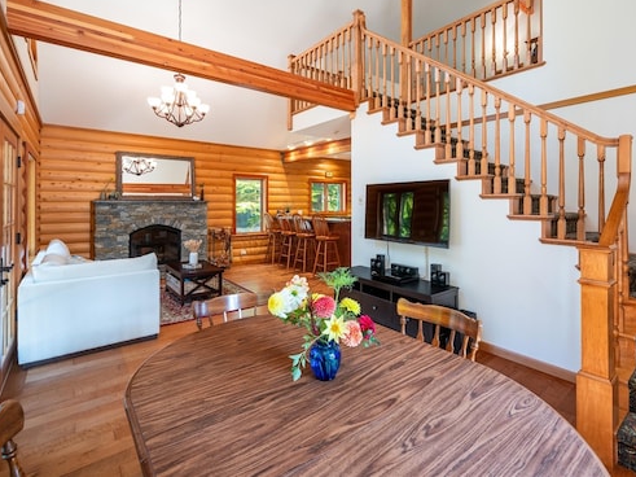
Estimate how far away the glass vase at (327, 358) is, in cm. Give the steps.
Edges: (324, 341), (324, 381)
Real size: about 13.7 cm
Size in the image = 381 - 341 = 40 px
Focal length: about 350 px
Distance = focal length * real size / size in the image = 350 * 13.7 / 40 = 119.9 cm
